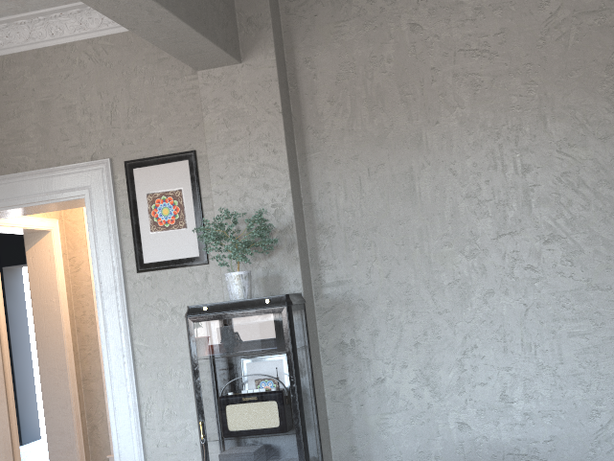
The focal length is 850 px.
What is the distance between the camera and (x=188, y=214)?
16.6 ft

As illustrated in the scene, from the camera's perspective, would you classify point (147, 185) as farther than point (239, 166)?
Yes

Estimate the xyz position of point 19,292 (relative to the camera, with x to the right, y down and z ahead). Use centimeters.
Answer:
(-365, 80, 1097)

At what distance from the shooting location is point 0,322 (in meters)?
6.17

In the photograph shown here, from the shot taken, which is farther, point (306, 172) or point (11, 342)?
point (11, 342)

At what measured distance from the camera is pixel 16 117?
212 inches

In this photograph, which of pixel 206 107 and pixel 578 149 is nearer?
pixel 578 149

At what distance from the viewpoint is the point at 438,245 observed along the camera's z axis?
469 centimetres

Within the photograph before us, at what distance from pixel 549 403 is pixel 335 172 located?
68.8 inches

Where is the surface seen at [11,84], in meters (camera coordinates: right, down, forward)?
(-1.82, -0.90, 5.40)

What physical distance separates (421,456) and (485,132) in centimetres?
183

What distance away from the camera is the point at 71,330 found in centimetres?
715

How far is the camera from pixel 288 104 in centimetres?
490

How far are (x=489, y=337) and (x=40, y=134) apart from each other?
2.98 metres

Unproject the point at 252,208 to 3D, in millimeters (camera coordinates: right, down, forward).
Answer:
(-302, -121, 4762)

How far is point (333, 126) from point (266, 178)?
1.63 ft

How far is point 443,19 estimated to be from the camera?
187 inches

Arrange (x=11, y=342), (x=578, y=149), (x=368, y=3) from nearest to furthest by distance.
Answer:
(x=578, y=149)
(x=368, y=3)
(x=11, y=342)

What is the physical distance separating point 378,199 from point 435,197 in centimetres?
32

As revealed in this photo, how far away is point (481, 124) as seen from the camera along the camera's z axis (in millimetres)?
4660

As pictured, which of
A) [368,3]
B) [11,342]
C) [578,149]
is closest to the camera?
[578,149]

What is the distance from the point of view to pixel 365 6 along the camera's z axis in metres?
4.85

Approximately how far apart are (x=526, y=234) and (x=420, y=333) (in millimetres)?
797
